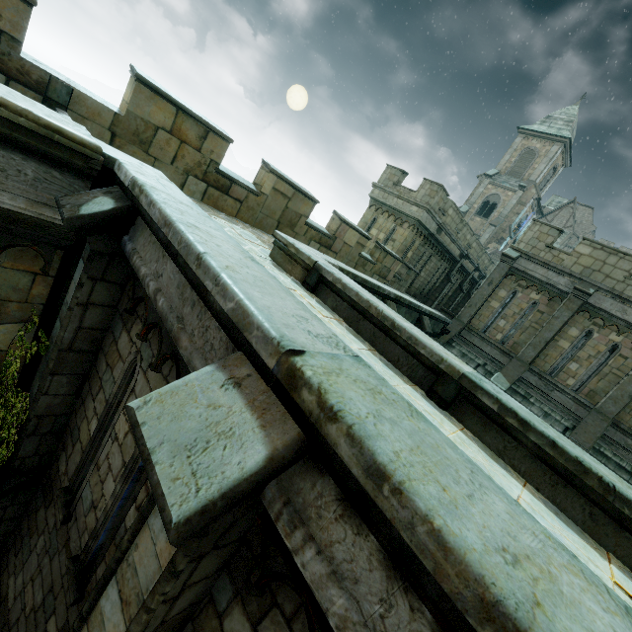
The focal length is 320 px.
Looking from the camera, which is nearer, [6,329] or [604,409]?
[6,329]

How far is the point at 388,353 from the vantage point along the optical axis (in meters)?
4.96

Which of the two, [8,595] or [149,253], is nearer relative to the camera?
[149,253]

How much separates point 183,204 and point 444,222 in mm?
18381

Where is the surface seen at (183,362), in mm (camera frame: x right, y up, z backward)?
(-1239, -437, -2947)

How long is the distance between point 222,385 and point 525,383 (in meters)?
15.9

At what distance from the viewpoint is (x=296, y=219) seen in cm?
1097

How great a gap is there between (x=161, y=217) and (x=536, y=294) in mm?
16203

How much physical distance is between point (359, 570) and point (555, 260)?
54.8ft

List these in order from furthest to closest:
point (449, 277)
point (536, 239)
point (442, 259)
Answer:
point (449, 277), point (442, 259), point (536, 239)

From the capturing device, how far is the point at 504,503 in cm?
153

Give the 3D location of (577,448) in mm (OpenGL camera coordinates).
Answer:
(3098, -1575, -3748)

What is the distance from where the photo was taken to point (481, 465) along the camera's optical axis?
3293 mm

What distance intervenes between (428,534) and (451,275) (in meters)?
24.9

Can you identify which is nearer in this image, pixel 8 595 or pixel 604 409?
pixel 8 595

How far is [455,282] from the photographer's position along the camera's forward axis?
25781 mm

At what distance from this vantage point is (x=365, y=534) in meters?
1.44

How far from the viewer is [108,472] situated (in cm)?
366

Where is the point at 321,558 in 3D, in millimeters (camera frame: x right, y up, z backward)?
(26, -1181, -1540)

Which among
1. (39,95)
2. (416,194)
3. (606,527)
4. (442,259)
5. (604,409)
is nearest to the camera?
(606,527)

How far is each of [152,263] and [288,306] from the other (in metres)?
1.77

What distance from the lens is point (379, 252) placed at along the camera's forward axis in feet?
49.8

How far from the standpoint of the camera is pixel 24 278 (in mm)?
4281
